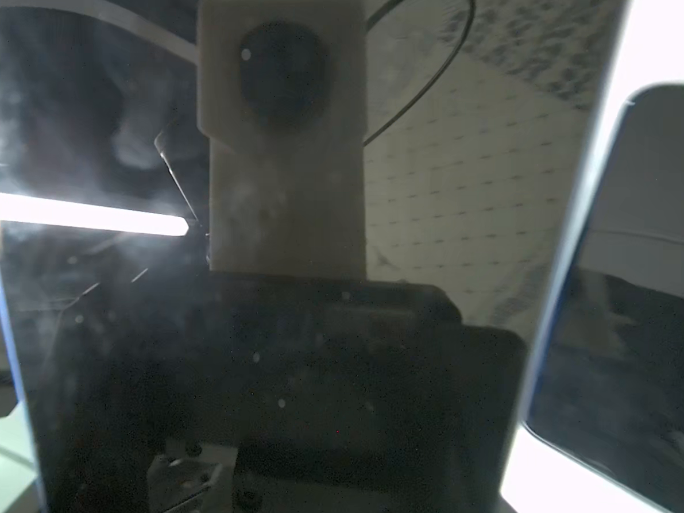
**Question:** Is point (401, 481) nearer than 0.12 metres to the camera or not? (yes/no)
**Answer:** yes

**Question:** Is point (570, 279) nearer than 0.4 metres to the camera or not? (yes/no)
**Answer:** yes

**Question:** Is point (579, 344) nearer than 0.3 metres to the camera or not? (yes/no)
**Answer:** yes

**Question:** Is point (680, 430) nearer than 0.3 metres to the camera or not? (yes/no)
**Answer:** yes

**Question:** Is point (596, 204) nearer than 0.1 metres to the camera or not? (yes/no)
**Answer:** no

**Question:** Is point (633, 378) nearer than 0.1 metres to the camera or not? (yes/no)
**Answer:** no

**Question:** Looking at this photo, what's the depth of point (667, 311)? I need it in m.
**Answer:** In camera coordinates, point (667, 311) has a depth of 0.182 metres.

